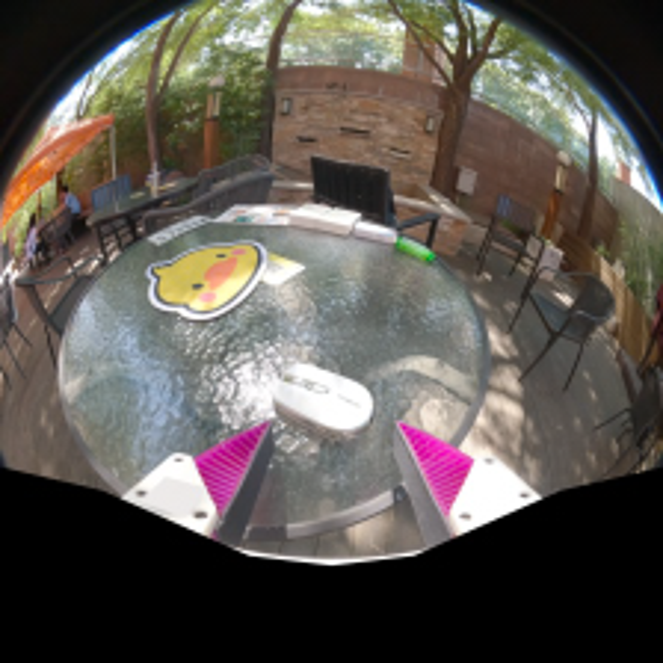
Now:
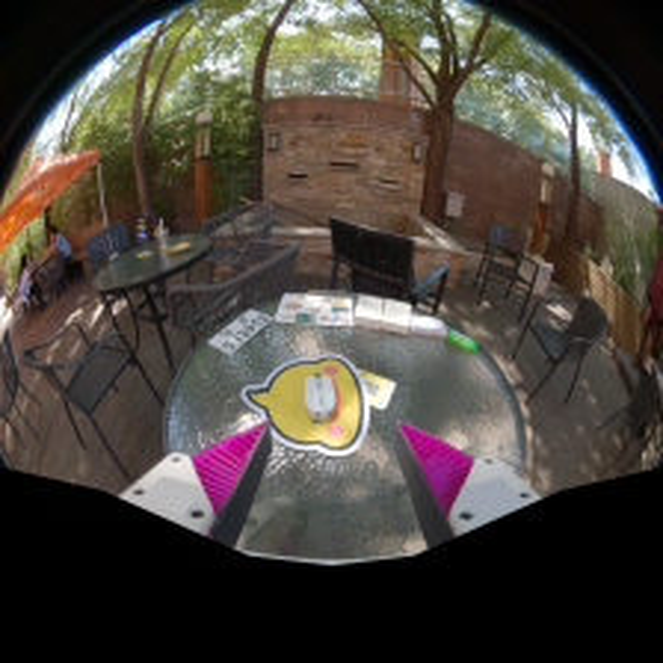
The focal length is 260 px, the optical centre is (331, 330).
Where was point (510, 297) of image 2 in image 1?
[515, 274]
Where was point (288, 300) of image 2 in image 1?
[236, 209]
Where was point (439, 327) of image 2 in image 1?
[389, 233]
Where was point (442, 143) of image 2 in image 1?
[456, 118]
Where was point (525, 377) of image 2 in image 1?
[521, 353]
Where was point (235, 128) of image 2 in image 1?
[247, 92]
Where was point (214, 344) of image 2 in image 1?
[151, 239]
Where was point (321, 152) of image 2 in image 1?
[332, 118]
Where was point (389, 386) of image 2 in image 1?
[295, 268]
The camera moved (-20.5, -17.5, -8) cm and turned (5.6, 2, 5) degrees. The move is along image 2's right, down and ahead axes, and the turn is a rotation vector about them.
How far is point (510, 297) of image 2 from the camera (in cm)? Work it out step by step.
In image 1: (515, 274)
Lens distortion: too large to triangulate
Depth ≈ 265.7 cm
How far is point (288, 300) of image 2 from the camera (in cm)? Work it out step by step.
In image 1: (236, 209)
Lens distortion: too large to triangulate
Depth ≈ 76.7 cm
